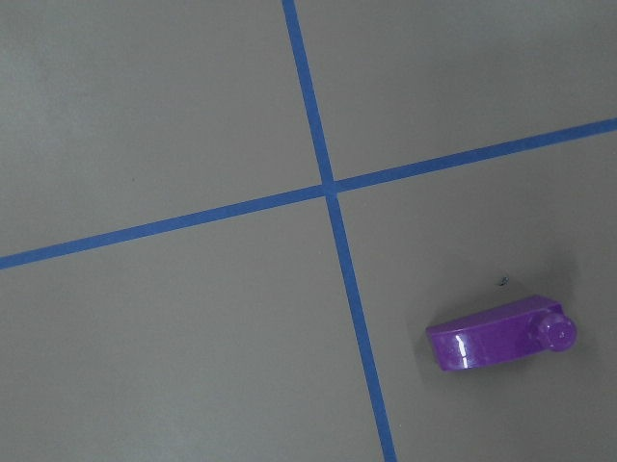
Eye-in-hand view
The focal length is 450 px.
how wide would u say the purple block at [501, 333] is 4.4 centimetres
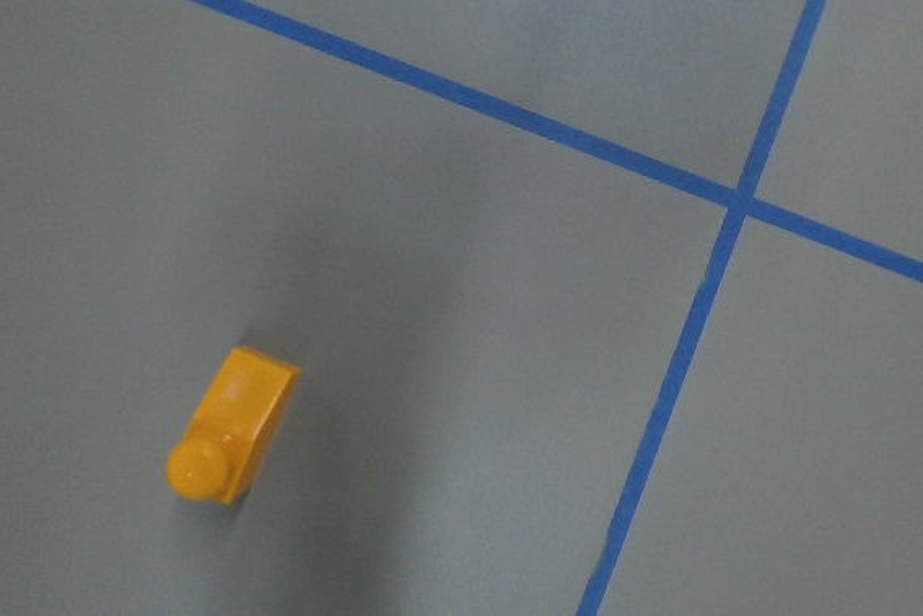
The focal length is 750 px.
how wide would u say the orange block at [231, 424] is 3.7 centimetres
